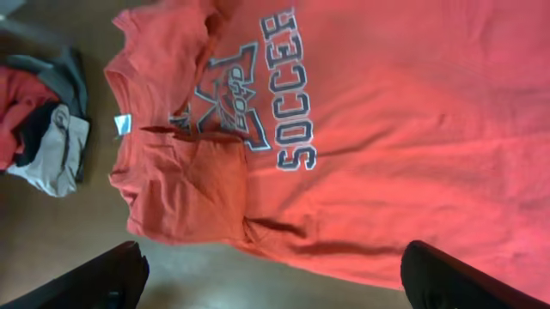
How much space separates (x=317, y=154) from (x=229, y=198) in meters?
0.124

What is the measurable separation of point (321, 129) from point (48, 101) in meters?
0.480

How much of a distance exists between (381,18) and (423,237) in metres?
0.220

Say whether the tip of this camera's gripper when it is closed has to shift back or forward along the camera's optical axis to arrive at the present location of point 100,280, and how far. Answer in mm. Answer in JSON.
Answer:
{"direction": "back", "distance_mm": 23}

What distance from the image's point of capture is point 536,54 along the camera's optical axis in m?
0.227

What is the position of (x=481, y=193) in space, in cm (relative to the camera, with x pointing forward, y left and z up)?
(23.9, -18.1, -3.5)

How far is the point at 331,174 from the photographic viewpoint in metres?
0.299

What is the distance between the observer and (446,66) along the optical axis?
10.09 inches

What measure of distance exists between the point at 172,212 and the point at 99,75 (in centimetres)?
32.2

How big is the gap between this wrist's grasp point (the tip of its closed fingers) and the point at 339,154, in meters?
0.217

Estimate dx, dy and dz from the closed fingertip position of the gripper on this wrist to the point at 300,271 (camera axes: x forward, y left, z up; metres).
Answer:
(0.224, -0.032, -0.100)

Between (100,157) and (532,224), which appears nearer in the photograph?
(532,224)

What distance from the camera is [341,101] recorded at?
0.300 meters

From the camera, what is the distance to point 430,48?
0.263m

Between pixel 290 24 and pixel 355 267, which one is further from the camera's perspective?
pixel 290 24

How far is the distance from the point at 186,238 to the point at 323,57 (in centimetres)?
29.3

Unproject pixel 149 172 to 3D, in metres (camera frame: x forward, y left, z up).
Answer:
(0.401, 0.177, -0.027)

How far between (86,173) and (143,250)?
18.9cm

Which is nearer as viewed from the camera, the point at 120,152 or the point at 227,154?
the point at 227,154

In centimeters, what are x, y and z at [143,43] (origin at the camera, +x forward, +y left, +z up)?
(44.1, 20.6, 17.6)

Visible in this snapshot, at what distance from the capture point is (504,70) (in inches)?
9.29

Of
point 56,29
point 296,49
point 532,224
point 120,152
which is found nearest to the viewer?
point 532,224

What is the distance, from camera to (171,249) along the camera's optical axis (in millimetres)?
418

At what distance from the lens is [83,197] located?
511 mm

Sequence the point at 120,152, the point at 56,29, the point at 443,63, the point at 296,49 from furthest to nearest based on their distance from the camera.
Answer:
the point at 56,29 > the point at 120,152 > the point at 296,49 > the point at 443,63

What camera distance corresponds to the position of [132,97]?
45.1 centimetres

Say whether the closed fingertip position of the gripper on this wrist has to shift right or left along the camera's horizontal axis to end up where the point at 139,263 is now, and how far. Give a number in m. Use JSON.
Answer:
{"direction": "left", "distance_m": 0.045}
